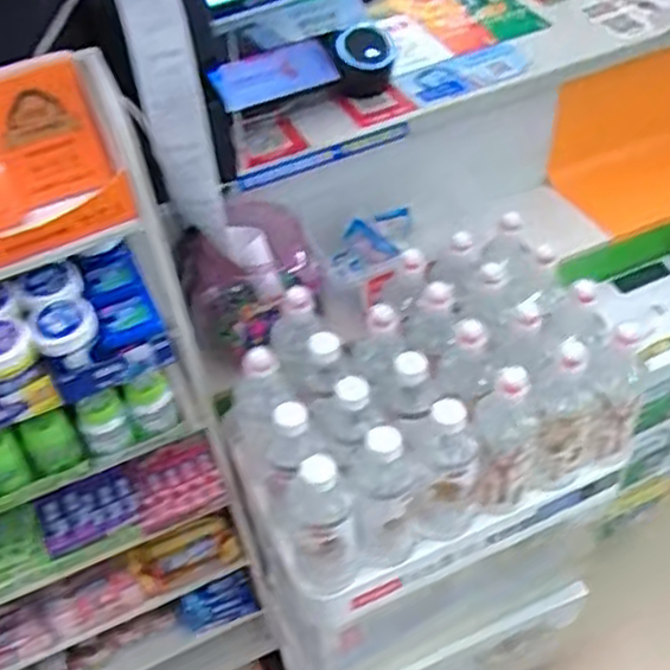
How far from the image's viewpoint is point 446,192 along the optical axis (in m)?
1.135

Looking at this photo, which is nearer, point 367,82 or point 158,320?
point 158,320

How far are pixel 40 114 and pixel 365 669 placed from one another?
28.53 inches

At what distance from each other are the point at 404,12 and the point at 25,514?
32.03 inches

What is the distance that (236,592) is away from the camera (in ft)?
3.643

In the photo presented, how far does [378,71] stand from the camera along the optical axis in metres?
1.009

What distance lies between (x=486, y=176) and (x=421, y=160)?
124 mm

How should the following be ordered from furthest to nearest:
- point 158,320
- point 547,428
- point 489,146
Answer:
point 489,146 → point 547,428 → point 158,320

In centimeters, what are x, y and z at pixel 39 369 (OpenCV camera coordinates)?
(-25.6, 2.9, 71.9)

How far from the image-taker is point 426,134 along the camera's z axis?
1.043 meters

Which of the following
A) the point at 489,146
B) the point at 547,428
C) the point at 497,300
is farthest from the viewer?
the point at 489,146

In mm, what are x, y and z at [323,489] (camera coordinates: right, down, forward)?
(-11, 134, 735)

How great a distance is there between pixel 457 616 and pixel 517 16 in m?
0.794

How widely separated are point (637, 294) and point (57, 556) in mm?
820

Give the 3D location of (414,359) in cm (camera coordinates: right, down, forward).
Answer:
(7.7, 2.4, 81.6)

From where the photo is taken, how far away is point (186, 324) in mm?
880

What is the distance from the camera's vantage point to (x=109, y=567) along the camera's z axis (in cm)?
101.2

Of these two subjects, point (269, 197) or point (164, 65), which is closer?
point (164, 65)

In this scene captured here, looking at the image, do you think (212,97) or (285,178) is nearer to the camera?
(212,97)

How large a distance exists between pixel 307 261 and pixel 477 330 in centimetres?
21.4

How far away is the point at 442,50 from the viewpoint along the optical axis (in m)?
1.099

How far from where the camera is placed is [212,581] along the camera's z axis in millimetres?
1063

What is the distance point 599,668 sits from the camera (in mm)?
1313
